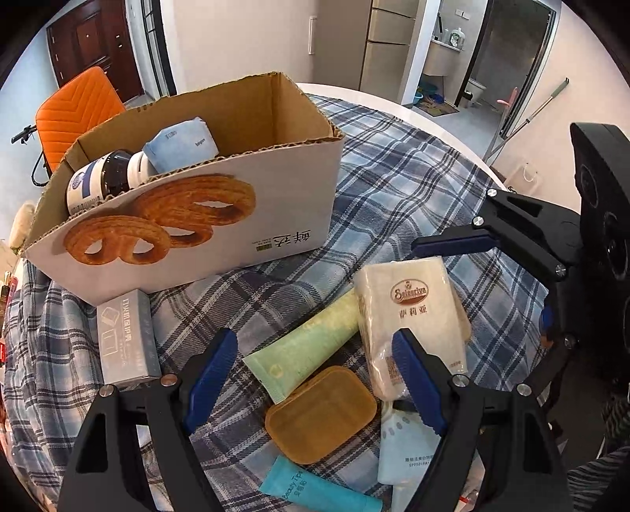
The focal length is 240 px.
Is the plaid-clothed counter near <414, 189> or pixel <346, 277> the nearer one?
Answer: Pixel <346, 277>.
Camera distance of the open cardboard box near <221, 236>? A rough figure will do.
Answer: Around 0.13 m.
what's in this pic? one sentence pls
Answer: Black robot grippers with blue fingertips reach over a table covered in a plaid cloth, with a cardboard box and assorted toiletries on it.
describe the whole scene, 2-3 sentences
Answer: An indoor room with a table draped in blue, white and dark plaid fabric, holding tubes, packets, small boxes and an open carton with bottles inside. Dark gripper arms with blue tips come in from the bottom and right edges. Behind the table are an orange chair, a dark wooden door and an open doorway to a bathroom.
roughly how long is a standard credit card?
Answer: About 8.6 cm
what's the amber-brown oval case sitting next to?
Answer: It's next to the pale green tube, on the cloth.
